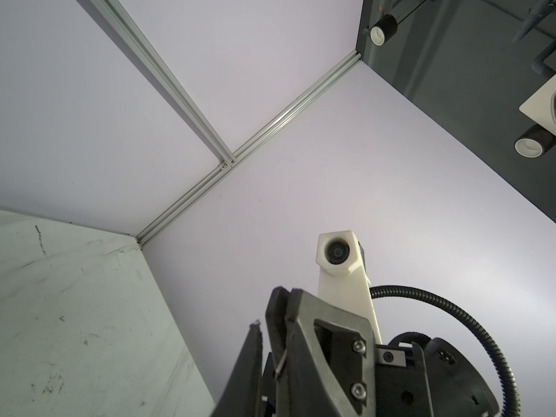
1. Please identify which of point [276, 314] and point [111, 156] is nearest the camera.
point [276, 314]
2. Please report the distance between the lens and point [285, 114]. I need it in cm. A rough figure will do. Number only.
79
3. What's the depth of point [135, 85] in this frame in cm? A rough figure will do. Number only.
45
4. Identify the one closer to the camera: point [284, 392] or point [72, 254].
point [284, 392]
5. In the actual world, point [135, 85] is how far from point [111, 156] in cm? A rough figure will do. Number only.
17
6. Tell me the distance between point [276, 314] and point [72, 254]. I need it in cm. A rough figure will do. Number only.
60
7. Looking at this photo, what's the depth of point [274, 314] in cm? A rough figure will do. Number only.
10
